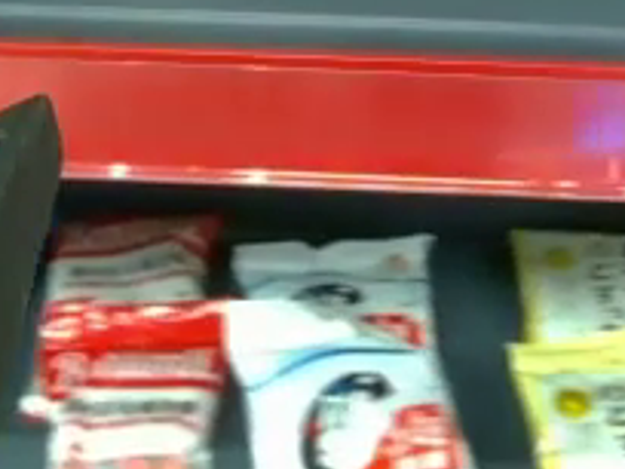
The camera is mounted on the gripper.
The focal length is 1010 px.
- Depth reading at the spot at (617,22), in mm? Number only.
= 269
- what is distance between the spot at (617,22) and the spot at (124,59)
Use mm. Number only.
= 134
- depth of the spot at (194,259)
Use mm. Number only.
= 699
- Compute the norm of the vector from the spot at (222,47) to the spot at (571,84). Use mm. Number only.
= 95
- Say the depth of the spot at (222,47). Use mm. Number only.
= 277
